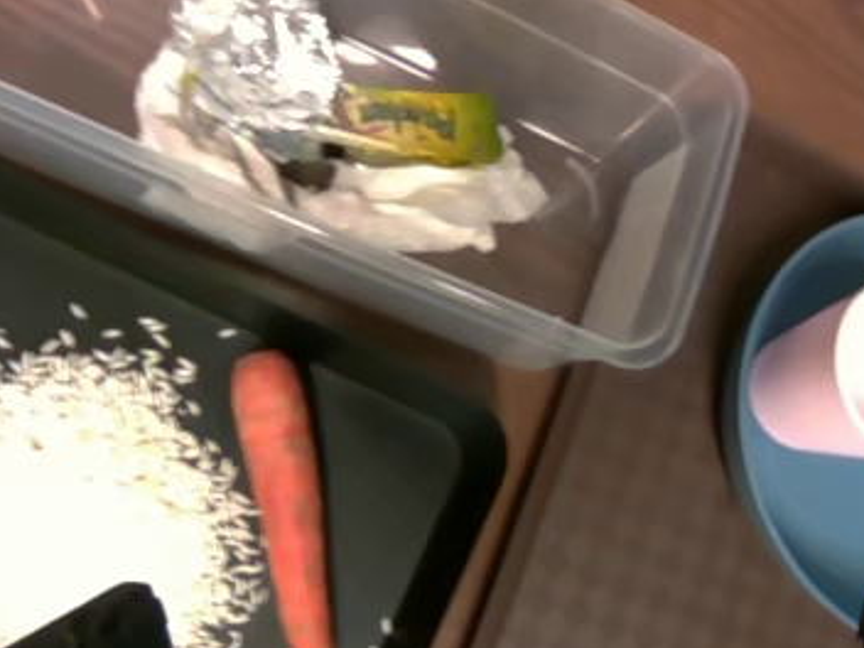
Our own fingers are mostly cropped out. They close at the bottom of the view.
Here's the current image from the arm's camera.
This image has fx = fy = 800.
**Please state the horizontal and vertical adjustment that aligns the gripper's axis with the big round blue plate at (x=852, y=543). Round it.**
Move the gripper 7 inches to the right and 7 inches down.

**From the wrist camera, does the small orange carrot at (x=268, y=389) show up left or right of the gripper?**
Left for the small orange carrot.

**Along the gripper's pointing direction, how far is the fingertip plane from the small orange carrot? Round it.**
About 8 inches along the axis.

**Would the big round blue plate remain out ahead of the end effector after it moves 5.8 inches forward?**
yes

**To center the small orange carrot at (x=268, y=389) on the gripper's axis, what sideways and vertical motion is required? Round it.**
In gripper coordinates, pointing the fingers straight at the small orange carrot at (x=268, y=389) calls for a shift of 4 inches to the left and 3 inches down.

